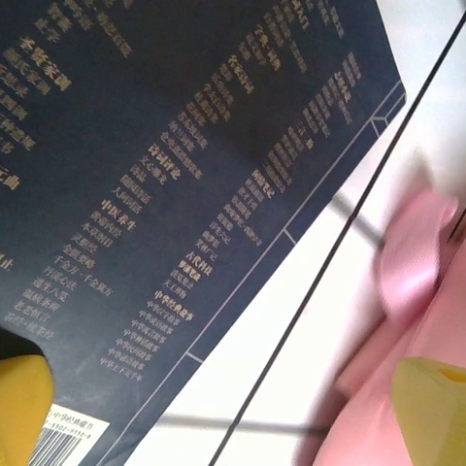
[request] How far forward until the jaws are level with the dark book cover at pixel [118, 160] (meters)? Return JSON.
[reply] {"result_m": 0.017}
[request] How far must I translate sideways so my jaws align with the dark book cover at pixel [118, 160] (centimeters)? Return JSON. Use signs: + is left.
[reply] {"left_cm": 2.3}
